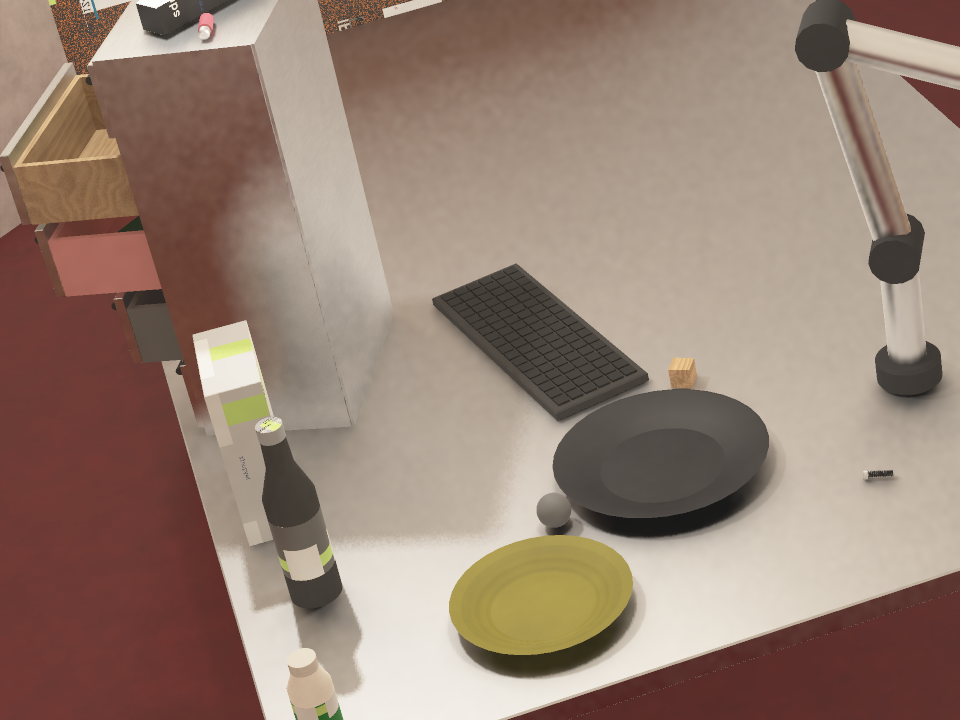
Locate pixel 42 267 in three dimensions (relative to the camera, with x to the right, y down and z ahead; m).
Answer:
(-0.951, -0.201, 4.845)

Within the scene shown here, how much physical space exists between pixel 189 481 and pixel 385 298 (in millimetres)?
1182

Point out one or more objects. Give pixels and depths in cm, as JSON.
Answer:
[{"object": "cube", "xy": [682, 372], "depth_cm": 270.9}, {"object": "bottle", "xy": [296, 522], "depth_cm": 242.9}]

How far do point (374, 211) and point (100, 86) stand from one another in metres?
0.749

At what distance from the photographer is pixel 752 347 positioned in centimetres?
276.8

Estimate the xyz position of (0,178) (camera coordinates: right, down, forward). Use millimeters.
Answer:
(-1069, -405, 4972)

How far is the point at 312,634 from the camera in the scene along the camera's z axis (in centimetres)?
245.3

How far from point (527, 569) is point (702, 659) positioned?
250 millimetres

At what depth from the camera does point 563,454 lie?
2615 millimetres

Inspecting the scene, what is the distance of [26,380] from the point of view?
14.598 feet

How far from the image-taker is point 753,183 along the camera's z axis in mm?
3116

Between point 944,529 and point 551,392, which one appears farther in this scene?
point 551,392

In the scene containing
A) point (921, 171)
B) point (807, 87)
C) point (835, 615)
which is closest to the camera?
point (835, 615)

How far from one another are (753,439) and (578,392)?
0.252 m

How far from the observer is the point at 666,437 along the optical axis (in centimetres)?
263.4

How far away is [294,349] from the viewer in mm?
2736

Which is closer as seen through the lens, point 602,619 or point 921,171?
point 602,619

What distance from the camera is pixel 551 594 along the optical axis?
242.7cm
